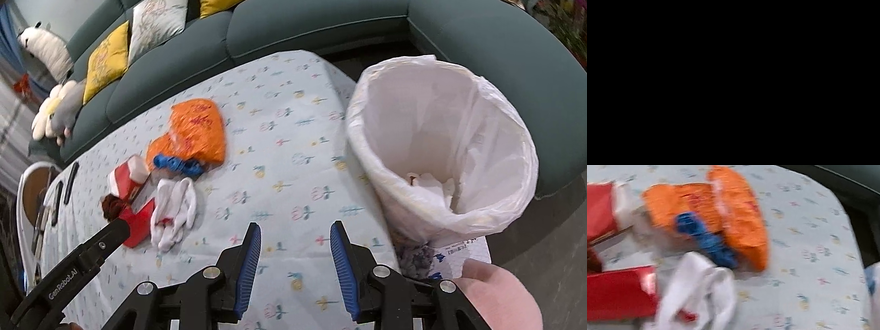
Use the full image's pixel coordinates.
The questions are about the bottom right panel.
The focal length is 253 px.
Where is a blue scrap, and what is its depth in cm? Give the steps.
Pixel: (707, 240)
Opposite edges: (678, 214), (737, 266)
Span in pixels = √((737 - 678)² + (266 - 214)²) = 79 px
Physical span ≈ 8.5 cm
Distance from the camera = focal length × physical span / span in pixels = 253 × 8.5 / 79 = 27.2 cm
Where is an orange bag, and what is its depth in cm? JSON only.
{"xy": [731, 211], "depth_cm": 26.8}
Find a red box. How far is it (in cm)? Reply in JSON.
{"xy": [605, 293], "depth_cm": 19.6}
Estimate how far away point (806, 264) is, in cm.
31.0
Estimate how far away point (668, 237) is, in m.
0.291
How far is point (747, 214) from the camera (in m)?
0.275
